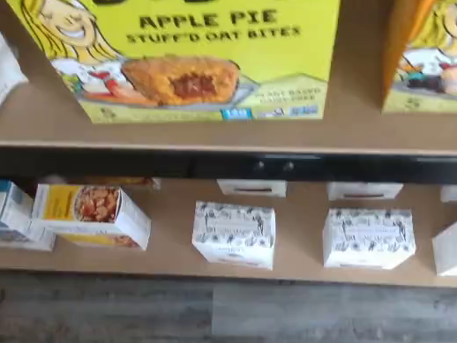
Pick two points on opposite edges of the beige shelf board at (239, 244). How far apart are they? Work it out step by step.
Actual span ≈ 15.2 cm
Opposite edges: (238, 276), (242, 196)
Apparent span = √((242 - 238)² + (276 - 196)²) = 80 px
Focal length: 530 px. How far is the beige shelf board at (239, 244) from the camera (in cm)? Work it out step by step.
Distance = focal length · actual span / apparent span = 530 · 15.2 / 80 = 100.7 cm
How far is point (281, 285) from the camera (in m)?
1.034
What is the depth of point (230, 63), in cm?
29.0
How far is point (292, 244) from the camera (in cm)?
98.4
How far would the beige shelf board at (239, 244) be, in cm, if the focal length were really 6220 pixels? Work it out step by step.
Distance = focal length · actual span / apparent span = 6220 · 15.2 / 80 = 1181.8 cm
